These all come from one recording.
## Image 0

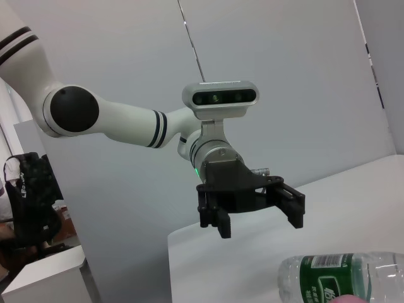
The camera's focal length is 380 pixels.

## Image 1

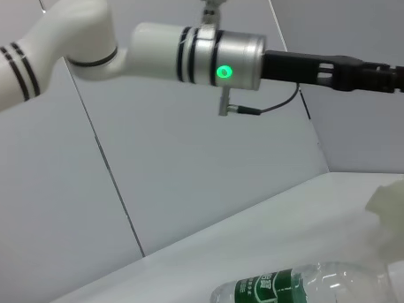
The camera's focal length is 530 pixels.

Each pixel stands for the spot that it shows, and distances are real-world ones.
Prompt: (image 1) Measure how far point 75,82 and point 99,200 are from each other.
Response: 21.0 cm

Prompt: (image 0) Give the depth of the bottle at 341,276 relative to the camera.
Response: 37.6 cm

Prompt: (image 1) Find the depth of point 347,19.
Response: 84.6 cm

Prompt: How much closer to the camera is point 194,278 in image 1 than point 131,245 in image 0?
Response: 18.9 cm

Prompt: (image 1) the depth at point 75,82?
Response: 92.5 cm

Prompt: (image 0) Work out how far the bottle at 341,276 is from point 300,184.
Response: 58.9 cm

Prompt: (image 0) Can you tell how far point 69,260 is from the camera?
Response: 104.9 cm

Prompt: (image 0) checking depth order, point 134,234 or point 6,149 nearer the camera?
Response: point 134,234

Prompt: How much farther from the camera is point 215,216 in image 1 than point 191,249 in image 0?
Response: 24.5 cm

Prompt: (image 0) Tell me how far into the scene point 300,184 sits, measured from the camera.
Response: 95.4 cm

